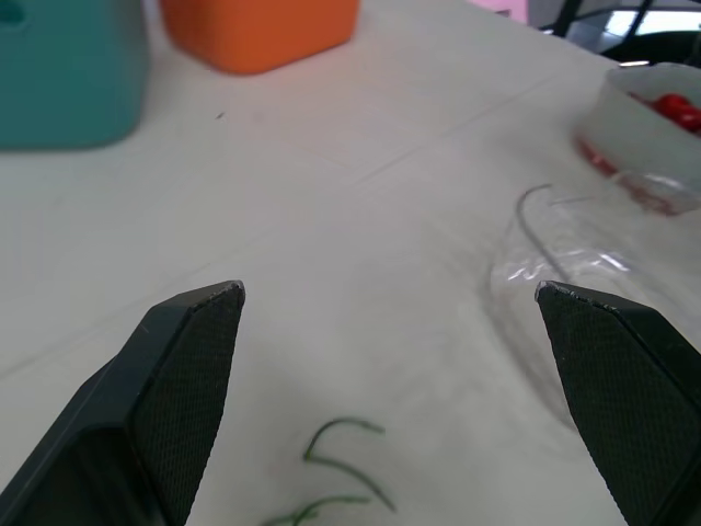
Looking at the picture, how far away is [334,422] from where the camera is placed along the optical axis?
22.5 cm

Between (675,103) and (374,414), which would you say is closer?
(374,414)

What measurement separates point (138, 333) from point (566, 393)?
3.30 inches

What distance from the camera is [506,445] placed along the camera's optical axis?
0.229 meters

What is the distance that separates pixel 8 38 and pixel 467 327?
14.21 inches

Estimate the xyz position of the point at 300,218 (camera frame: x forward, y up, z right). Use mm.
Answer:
(330, 33, -41)

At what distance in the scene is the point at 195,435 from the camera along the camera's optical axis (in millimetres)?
72

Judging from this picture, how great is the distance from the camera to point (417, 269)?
1.018ft

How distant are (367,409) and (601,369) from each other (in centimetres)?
17.0

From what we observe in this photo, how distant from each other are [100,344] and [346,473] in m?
0.152

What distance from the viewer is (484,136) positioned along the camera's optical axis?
455mm

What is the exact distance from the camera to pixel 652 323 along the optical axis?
2.83 inches

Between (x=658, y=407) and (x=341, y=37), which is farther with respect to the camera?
(x=341, y=37)

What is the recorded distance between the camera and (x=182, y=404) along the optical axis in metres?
0.067

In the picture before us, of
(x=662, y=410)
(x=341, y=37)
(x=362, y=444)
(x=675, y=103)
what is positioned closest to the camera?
(x=662, y=410)

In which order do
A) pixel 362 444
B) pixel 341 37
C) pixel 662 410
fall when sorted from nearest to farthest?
pixel 662 410, pixel 362 444, pixel 341 37

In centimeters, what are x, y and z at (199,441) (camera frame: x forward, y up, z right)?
(7.3, -3.1, -2.7)

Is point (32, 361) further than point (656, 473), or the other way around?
point (32, 361)

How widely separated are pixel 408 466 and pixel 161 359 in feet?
0.603

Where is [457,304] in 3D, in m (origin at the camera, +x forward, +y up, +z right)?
(0.291, -0.028, 0.069)

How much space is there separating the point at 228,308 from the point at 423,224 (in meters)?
0.269

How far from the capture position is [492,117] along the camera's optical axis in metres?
0.487

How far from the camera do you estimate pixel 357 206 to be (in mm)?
350
